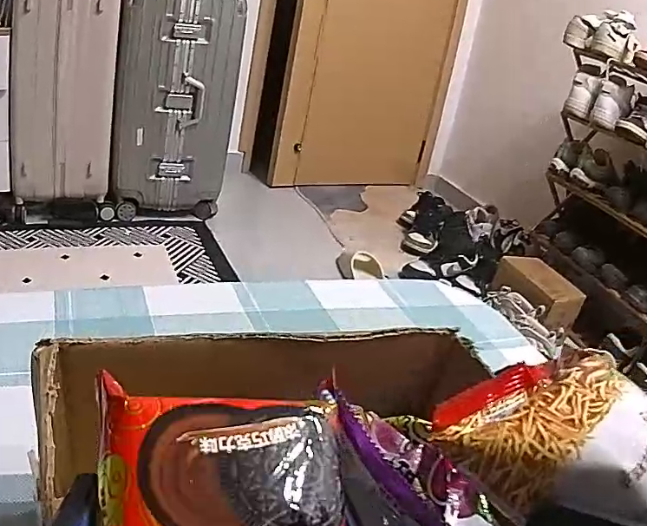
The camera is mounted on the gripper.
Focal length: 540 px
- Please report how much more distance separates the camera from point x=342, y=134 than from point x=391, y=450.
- The distance from the camera to point x=342, y=134 minus the distance to point x=391, y=450 comes out to 2.09 m.
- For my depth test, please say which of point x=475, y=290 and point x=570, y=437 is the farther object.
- Comparing how far point x=475, y=290 and point x=570, y=437 are from the camera, the farther is point x=475, y=290.
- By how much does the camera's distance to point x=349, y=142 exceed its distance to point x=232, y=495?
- The distance from the camera to point x=349, y=142 minus the distance to point x=232, y=495 comes out to 2.27 m.
